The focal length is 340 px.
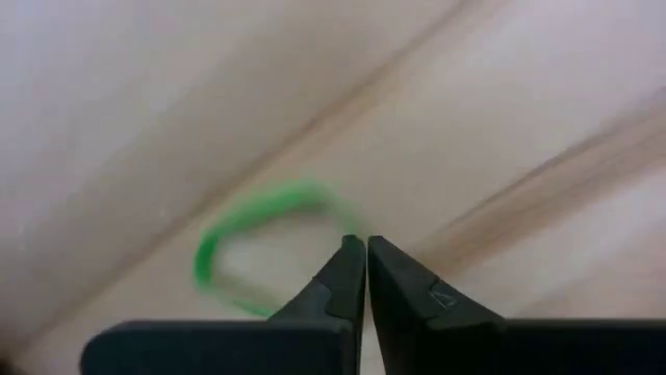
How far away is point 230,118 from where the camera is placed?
105mm

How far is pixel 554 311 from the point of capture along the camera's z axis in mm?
124

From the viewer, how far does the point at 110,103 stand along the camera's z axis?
0.338ft

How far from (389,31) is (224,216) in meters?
0.078

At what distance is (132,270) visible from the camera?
0.119m

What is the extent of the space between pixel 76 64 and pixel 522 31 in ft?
0.436

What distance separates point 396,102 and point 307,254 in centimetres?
5.9

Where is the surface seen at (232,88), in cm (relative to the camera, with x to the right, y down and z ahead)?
(-3.1, -3.1, 10.2)

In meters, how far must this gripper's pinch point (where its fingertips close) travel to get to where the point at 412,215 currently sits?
0.019

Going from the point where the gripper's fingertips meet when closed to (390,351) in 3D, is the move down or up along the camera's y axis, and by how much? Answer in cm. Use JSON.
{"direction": "down", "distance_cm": 1.9}

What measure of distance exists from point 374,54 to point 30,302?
0.149 metres

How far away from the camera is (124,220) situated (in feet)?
0.373

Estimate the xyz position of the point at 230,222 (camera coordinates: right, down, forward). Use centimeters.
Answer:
(-3.6, 1.1, 11.4)

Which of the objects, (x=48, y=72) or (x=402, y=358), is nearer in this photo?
(x=402, y=358)

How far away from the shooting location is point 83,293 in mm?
121

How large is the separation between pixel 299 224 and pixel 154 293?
60 millimetres

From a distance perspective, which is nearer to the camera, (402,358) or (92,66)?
(402,358)

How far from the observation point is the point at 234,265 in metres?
0.118

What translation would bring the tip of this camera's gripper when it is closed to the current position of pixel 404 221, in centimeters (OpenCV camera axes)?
(1.3, -0.9, 0.4)

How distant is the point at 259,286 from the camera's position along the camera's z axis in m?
0.121

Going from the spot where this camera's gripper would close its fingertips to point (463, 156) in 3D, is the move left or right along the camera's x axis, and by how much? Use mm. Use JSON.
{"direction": "right", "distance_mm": 31}

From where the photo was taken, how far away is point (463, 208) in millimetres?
113

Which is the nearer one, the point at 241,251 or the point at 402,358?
the point at 402,358

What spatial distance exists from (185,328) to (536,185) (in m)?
0.113

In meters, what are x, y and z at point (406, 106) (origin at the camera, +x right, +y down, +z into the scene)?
(0.022, -0.026, 0.104)
